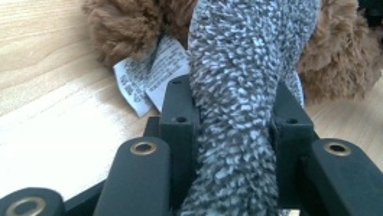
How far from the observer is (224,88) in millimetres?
90

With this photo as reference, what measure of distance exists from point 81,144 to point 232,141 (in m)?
0.110

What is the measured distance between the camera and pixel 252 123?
0.275 ft

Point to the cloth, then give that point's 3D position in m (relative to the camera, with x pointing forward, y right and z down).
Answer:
(244,78), at (0.090, 0.016, -0.009)

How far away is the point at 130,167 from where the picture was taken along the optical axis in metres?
0.070

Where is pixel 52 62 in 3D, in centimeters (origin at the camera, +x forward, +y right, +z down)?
(18.6, -8.1, -2.7)

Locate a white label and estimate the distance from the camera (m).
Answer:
(150, 75), 0.195 m

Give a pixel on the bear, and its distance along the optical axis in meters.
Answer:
(129,13), 0.182 meters

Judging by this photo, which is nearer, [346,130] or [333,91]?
[333,91]

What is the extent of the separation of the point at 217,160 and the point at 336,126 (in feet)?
0.818

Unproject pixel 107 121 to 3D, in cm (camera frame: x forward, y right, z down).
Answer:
(18.3, -4.8, 0.8)

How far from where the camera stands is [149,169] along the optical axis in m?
0.069

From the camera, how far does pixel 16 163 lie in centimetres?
14.8

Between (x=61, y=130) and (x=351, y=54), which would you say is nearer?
(x=61, y=130)

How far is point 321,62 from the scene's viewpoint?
20.7 centimetres

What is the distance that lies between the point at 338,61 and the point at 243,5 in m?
0.159

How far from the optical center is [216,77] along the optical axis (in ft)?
0.304

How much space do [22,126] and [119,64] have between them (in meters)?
0.060

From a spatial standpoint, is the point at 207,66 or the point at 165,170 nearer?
the point at 165,170

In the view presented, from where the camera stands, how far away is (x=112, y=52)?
18.6 cm
